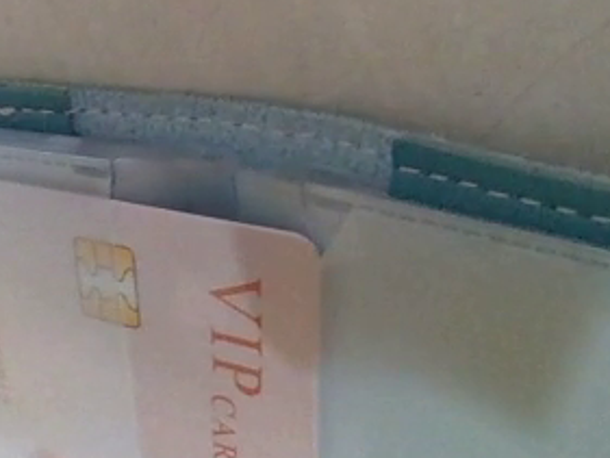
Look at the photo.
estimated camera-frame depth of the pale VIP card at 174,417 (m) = 0.113
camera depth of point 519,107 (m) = 0.088
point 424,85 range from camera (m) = 0.090
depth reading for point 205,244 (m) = 0.100
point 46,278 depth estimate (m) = 0.110
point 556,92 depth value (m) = 0.086
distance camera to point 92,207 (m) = 0.103
